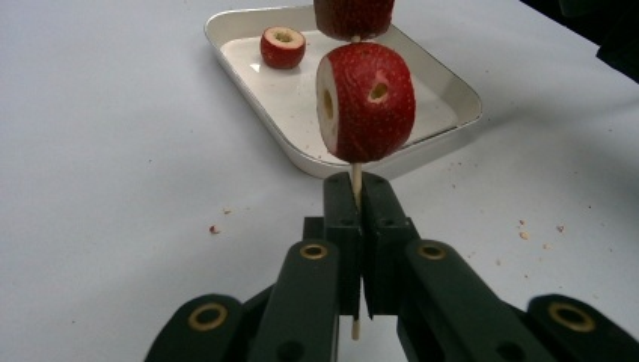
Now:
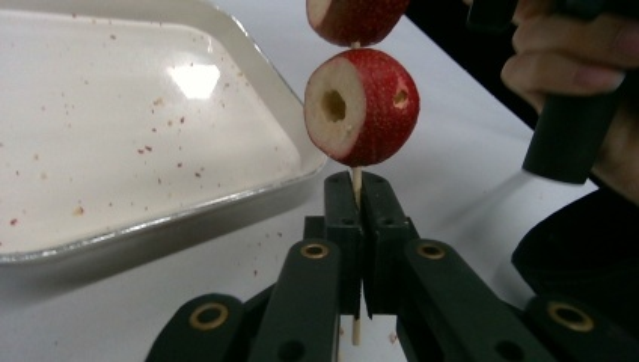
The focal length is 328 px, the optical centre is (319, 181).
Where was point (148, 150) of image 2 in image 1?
hidden
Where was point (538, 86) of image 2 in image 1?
out of view
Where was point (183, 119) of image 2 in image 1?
hidden
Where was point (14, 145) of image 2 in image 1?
[297, 116]
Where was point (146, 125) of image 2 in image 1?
hidden
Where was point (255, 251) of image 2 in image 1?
[448, 173]
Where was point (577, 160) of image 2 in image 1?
out of view
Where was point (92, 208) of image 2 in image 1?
hidden
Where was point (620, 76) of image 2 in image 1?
out of view
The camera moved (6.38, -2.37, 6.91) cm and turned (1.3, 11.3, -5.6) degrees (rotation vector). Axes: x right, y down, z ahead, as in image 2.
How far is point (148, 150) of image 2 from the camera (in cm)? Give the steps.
Same point in image 1: hidden, so can't triangulate
Depth by eye ≈ 14.1 cm
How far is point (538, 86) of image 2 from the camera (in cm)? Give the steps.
Same point in image 1: out of view, so can't triangulate
Depth by eye ≈ 13.6 cm
